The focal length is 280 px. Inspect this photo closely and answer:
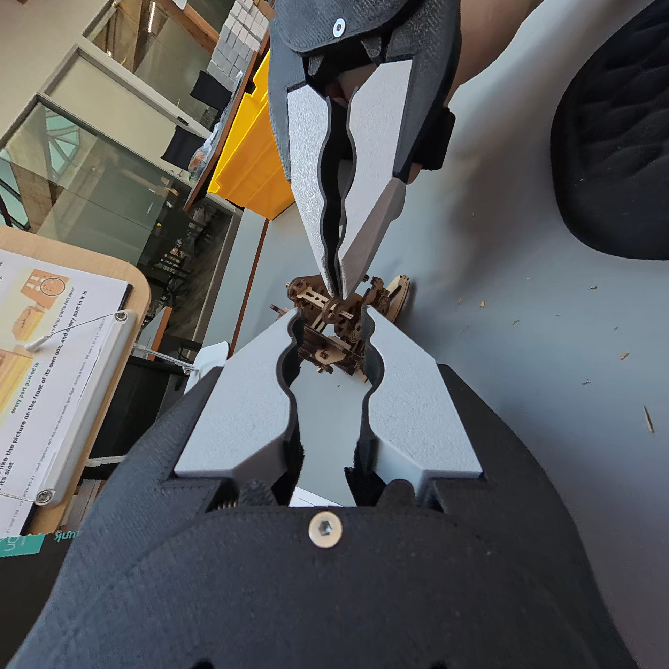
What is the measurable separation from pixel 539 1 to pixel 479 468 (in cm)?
22.3

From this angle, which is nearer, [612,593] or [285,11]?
[612,593]

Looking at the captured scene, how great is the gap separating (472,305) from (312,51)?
0.144 metres

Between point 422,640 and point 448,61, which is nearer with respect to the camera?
point 422,640

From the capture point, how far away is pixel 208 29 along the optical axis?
331.8 cm

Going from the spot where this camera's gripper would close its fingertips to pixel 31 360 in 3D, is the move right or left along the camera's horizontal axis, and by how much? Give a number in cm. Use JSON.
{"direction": "left", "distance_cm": 32.7}

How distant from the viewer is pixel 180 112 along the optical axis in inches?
169.80

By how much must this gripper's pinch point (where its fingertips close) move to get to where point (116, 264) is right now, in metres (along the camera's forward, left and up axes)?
(0.202, 0.276, 0.074)

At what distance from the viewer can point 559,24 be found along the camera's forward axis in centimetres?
17.6

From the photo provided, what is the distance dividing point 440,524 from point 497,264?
14.6cm

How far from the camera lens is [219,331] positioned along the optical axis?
498mm

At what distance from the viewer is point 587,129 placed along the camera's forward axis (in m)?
0.127

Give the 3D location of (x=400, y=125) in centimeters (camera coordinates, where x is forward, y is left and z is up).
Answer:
(11.5, -2.7, 8.6)

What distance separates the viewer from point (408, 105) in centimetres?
11.2

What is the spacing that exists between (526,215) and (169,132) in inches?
224.57

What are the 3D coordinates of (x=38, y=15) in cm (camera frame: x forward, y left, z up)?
(331.2, 349.6, 376.0)

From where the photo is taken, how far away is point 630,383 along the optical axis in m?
0.103

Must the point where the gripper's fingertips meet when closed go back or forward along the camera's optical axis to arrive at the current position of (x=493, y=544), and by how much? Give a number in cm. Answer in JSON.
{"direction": "back", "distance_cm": 10.5}

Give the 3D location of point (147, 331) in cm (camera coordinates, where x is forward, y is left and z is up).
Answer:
(177.1, 118.2, 1.9)

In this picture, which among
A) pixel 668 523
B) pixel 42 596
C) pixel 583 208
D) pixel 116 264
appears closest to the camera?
pixel 668 523

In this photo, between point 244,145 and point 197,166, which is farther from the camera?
point 197,166

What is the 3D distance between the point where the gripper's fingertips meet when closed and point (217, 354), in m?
0.359

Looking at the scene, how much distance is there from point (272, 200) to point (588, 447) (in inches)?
17.57

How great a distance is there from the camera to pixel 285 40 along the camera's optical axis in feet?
0.422

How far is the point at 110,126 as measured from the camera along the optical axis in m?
3.731

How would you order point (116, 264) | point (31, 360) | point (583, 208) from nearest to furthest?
1. point (583, 208)
2. point (31, 360)
3. point (116, 264)
